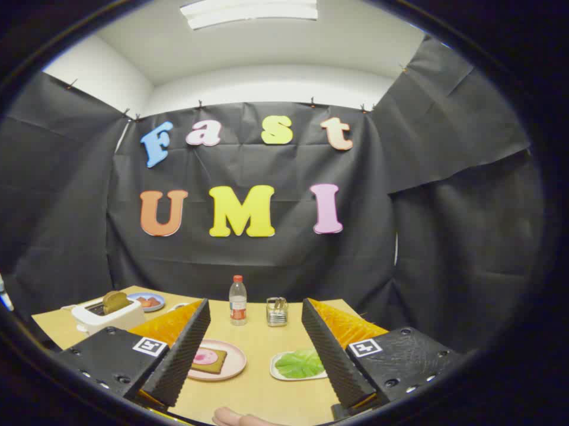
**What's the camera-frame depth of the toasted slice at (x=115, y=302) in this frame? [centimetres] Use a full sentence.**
In camera coordinates, the toasted slice at (x=115, y=302) has a depth of 28.0 centimeters.

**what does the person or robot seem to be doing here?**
probably making a sandwich

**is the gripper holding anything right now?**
no, the jaws are open and there's nothing between them.

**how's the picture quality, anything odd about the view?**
it's a bright, fairly clear shot with strong fisheye distortion and dark rounded edges.

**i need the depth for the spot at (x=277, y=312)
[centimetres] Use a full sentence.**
Looking through the camera, the spot at (x=277, y=312) is about 59.7 centimeters away.

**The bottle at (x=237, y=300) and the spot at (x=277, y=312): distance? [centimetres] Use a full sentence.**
Measured point to point, the bottle at (x=237, y=300) and the spot at (x=277, y=312) are 15.2 centimeters apart.

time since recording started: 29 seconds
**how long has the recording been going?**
it's been going for 29 seconds.

